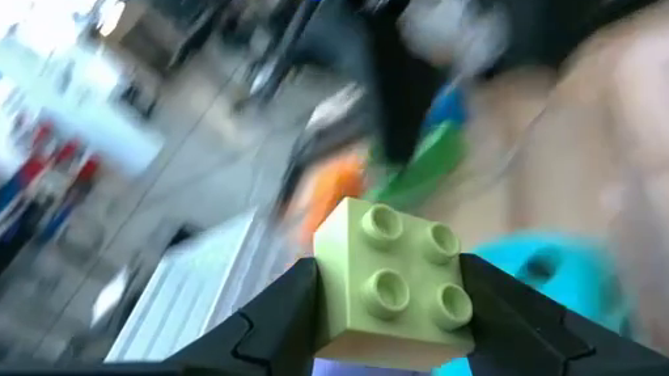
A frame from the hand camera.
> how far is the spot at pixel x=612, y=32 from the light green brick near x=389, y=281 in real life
43.1 centimetres.
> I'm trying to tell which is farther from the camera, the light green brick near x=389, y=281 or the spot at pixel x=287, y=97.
The spot at pixel x=287, y=97.
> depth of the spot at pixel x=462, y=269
9.7 centimetres.
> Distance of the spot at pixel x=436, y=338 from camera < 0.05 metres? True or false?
False.
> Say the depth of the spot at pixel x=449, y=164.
41.2 centimetres.
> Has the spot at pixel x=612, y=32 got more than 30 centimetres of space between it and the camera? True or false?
True.
